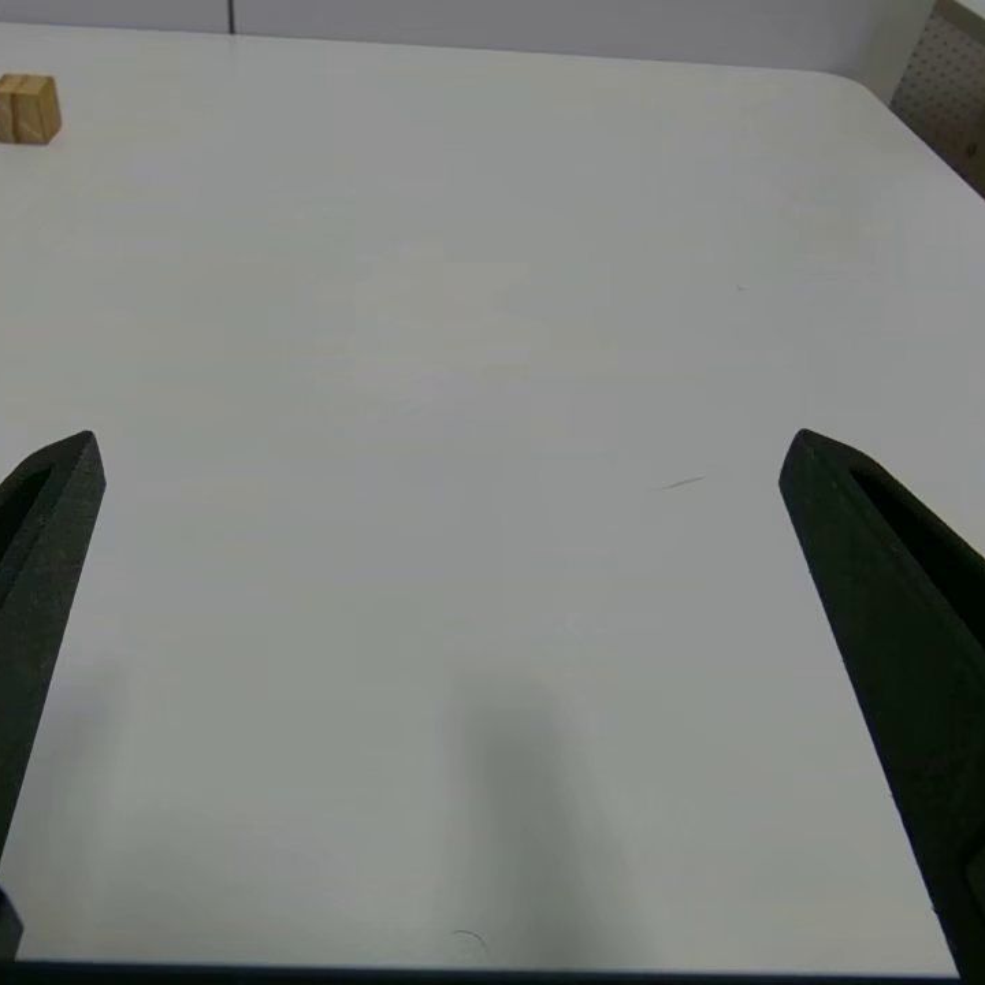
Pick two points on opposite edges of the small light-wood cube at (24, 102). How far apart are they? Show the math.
Physical size ≈ 3.1 cm
Opposite edges: (24, 74), (24, 142)
Size in pixels = 142 - 74 = 68 px
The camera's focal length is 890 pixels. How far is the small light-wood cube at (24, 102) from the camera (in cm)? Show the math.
Depth = focal length · physical size / size in pixels = 890 · 3.1 / 68 = 40.6 cm
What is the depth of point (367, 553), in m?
0.250
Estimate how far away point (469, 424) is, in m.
0.293
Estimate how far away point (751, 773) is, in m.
0.205
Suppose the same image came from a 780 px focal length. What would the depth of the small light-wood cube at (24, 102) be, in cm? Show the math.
Depth = focal length · physical size / size in pixels = 780 · 3.1 / 68 = 35.6 cm
